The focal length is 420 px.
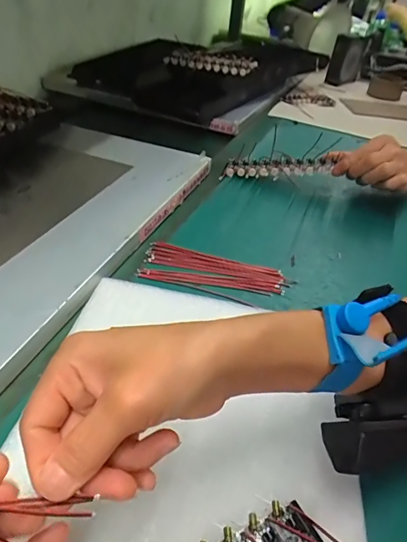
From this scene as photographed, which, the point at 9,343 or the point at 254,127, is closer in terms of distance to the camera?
the point at 9,343

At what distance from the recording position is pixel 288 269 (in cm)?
44.7

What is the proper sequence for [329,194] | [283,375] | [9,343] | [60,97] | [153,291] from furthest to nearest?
[60,97], [329,194], [153,291], [9,343], [283,375]

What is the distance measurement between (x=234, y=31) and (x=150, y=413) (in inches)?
61.89

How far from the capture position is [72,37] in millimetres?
925

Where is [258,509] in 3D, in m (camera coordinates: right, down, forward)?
(0.032, 0.137, 0.241)

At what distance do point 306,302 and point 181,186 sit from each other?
0.22 meters

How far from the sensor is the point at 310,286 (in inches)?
16.65

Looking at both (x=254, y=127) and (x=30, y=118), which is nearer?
(x=30, y=118)

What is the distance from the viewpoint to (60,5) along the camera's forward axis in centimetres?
84.4

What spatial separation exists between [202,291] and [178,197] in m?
0.17

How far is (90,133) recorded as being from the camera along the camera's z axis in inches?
25.13

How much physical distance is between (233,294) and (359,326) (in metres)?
0.20

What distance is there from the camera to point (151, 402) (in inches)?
6.63

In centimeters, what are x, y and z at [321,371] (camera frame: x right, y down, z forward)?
(6.1, 5.2, 21.5)

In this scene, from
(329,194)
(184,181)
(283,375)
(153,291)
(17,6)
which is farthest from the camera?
(17,6)

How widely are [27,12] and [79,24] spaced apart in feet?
0.64

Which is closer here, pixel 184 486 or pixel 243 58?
pixel 184 486

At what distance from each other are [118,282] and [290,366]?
0.22 meters

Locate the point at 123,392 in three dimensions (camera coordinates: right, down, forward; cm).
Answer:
(-3.2, 4.8, 16.8)

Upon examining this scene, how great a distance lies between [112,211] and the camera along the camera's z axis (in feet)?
1.51

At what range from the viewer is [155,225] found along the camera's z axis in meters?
0.47

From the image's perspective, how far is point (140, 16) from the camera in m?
1.13
